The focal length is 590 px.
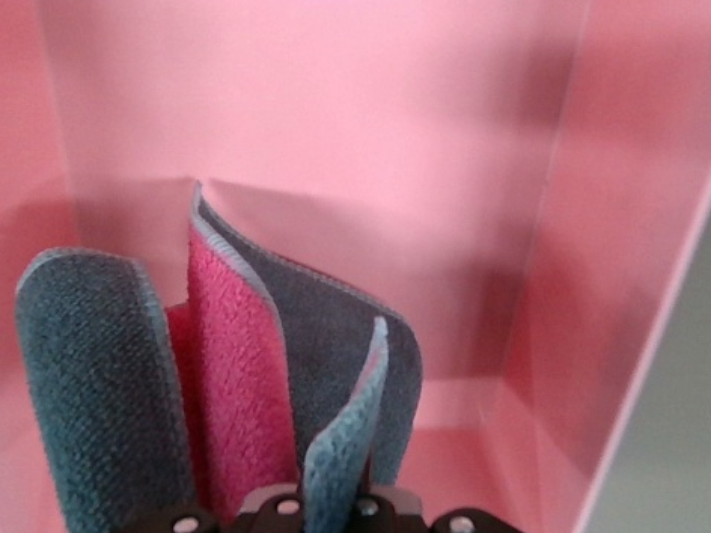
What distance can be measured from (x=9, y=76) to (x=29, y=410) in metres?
0.134

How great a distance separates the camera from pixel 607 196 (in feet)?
0.717

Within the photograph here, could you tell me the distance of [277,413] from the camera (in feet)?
0.560

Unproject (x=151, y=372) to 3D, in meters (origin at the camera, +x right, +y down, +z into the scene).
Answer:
(-0.058, 0.030, 0.170)

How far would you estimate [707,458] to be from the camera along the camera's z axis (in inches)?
14.82

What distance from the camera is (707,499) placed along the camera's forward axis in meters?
0.397

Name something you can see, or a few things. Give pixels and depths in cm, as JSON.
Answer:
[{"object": "cloth", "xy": [243, 387], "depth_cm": 17.3}]

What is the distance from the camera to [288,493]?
12.5cm

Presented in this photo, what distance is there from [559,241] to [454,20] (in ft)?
0.350

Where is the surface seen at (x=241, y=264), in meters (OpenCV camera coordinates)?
(-0.038, -0.001, 0.196)

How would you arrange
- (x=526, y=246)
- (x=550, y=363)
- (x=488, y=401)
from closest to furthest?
(x=550, y=363) < (x=526, y=246) < (x=488, y=401)

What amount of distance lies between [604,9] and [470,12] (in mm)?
52

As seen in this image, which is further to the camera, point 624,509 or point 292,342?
point 624,509

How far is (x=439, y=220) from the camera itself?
0.279 meters

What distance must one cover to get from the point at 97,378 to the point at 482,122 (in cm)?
18.4

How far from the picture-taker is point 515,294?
0.992 feet

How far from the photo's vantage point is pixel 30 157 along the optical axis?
23.4 cm

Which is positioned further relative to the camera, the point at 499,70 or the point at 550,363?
the point at 550,363
